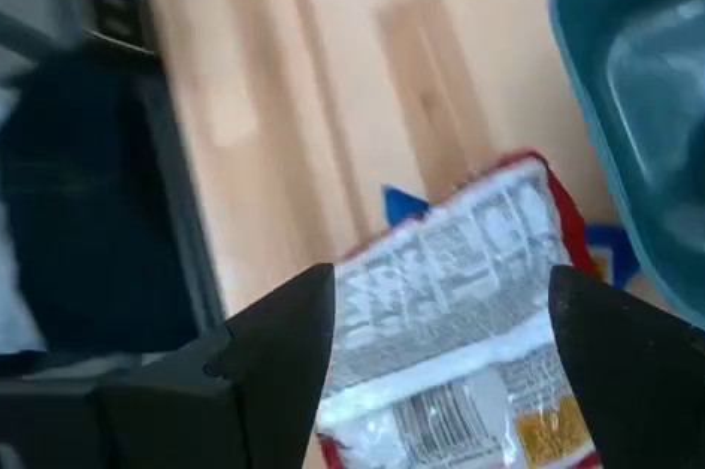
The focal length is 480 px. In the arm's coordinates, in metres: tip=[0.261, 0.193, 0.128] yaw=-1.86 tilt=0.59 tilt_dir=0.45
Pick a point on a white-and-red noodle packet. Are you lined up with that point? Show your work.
White-and-red noodle packet: at (447, 303)
Going straight down, the gripper lands at: (506, 265)
Gap right in the image ≈ -0.024 m
Gap up in the image ≈ -0.015 m
Image right, in the arm's axes = (cos(yaw), sin(yaw)) = (cos(-1.86), sin(-1.86)) = (-0.285, -0.958)
Image up, in the arm's axes = (-sin(yaw), cos(yaw)) = (0.958, -0.285)
Move = gap right × image right + gap up × image up = -0.024 × (-0.285, -0.958) + (-0.015) × (0.958, -0.285) = (-0.008, 0.027) m
Goal = tip + move = (0.261, 0.193) + (-0.008, 0.027) = (0.253, 0.220) m
Length of the move = √((-0.008)² + 0.027²) = 0.028 m
Lined up (within 0.02 m)? 0.028 ≥ 0.02, so no
